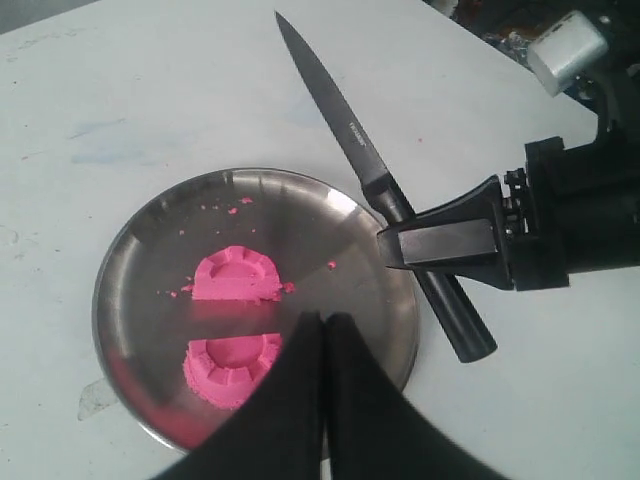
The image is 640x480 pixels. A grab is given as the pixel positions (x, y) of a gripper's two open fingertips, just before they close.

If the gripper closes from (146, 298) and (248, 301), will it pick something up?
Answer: No

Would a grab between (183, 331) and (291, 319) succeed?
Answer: No

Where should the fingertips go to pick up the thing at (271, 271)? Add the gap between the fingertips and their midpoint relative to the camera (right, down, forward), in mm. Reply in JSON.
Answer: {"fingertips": [[182, 286], [284, 278]], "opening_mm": 83, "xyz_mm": [-69, 53, 404]}

